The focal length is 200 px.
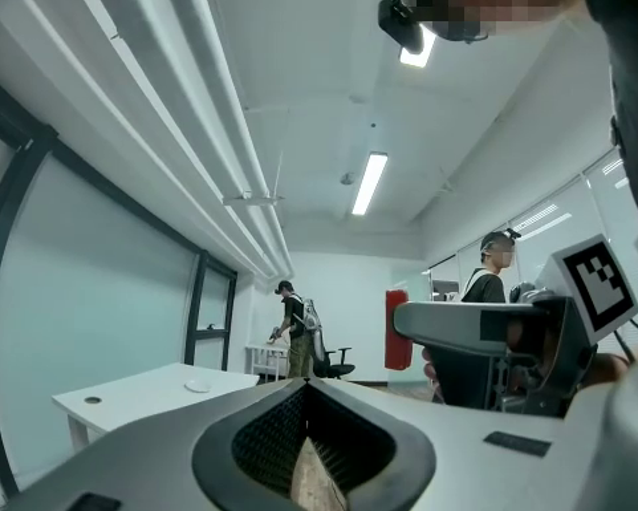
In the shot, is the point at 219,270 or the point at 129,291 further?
the point at 219,270

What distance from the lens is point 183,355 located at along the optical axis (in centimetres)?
159.3

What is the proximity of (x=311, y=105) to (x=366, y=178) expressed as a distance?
101.5 centimetres

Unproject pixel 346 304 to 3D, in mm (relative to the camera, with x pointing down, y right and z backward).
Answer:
(913, 529, -3679)

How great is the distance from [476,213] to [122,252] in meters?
4.053

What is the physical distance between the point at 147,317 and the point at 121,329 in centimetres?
26.6

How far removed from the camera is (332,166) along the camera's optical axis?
116.11 inches

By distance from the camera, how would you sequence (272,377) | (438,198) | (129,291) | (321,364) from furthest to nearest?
(438,198) > (272,377) > (321,364) > (129,291)

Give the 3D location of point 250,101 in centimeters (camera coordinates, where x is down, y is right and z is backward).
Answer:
(-159.1, -66.5, -177.6)

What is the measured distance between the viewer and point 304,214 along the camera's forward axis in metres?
4.214

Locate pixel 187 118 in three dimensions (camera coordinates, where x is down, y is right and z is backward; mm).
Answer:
(-680, -608, -782)

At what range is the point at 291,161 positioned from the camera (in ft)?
9.207

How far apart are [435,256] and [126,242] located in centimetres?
449.3

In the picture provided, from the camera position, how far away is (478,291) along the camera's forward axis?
105.0 cm

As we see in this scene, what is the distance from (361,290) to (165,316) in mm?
3212

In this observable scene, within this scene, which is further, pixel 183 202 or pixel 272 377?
pixel 272 377

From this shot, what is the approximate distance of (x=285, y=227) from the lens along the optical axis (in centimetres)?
422.0

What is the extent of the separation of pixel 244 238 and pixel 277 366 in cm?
224.6

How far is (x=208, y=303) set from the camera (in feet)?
7.071

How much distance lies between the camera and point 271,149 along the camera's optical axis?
2.549m

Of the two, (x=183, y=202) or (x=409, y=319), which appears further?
(x=183, y=202)

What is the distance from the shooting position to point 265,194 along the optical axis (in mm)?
1431

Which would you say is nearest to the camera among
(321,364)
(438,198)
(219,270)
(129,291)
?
(129,291)
